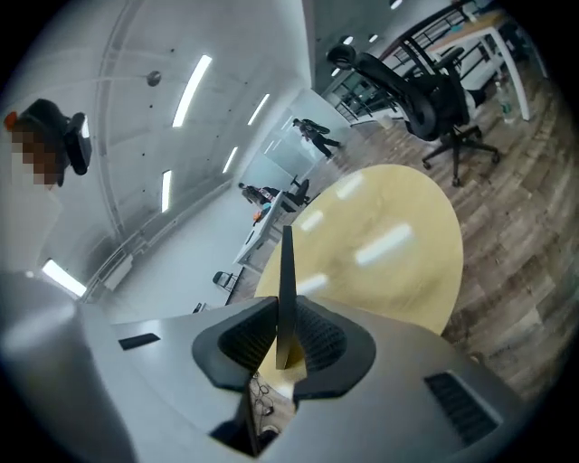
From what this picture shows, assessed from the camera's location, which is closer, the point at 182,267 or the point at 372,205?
the point at 372,205

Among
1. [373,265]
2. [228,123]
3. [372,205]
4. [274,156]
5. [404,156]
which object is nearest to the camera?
[373,265]

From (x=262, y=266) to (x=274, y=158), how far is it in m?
4.604

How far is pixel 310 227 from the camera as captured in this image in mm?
449

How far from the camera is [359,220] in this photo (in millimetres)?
265

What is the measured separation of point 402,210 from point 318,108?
6.116 meters

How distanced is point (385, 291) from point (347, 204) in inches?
9.63

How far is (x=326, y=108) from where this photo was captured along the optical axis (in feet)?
13.388

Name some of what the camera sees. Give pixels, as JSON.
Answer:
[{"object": "office chair", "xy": [425, 91]}]

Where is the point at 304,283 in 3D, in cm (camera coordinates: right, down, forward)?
(3.9, 12.4, 29.7)

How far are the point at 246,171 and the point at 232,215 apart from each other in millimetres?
2224

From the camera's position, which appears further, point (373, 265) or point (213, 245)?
point (213, 245)

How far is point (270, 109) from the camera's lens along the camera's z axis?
173.39 inches

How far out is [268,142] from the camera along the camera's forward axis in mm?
5186

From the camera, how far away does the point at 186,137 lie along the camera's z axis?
2.880m

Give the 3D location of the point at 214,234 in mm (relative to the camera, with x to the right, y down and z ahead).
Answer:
(-2660, 208, 4694)

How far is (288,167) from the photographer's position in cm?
568.1

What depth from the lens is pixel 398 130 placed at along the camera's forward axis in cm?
154.0
